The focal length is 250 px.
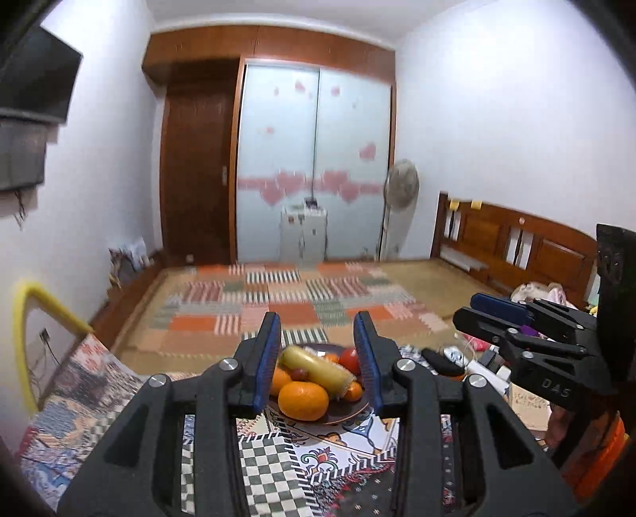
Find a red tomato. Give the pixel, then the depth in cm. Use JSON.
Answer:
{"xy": [348, 357], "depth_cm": 37.7}

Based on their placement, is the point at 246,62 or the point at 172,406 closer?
the point at 172,406

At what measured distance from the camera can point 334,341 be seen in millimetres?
786

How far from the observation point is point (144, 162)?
1.945 meters

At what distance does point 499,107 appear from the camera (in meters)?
0.993

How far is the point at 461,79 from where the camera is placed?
122.5cm

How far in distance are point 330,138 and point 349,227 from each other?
886 mm

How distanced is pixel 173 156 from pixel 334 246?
2.073 meters

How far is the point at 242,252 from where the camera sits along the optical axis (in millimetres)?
2196

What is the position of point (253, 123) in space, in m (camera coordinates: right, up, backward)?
(-0.580, 1.174, -1.876)

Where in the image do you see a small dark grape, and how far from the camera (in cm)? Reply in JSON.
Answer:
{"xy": [299, 374], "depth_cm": 31.0}

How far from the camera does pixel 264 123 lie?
1904mm

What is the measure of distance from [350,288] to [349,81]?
6.594 ft

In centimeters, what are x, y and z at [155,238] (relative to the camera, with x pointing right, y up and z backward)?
(-192.8, 21.0, -242.2)

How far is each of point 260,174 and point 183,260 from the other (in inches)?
54.17

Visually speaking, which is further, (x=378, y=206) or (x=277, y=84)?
(x=378, y=206)

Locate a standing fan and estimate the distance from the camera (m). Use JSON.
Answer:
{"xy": [400, 190], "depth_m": 1.832}

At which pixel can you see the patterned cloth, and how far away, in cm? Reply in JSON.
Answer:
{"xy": [278, 465], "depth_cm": 22.1}

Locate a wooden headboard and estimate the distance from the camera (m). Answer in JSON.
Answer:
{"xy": [516, 247], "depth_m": 1.065}

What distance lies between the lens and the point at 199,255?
103.50 inches

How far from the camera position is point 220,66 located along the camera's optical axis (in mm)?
1698
